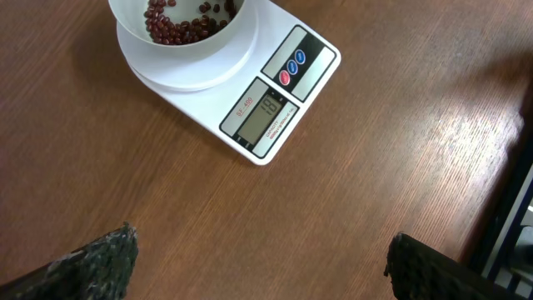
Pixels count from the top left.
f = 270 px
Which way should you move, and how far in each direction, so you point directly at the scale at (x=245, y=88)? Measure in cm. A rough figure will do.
2 cm left, 1 cm up
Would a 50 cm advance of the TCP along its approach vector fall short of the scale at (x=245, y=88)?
no
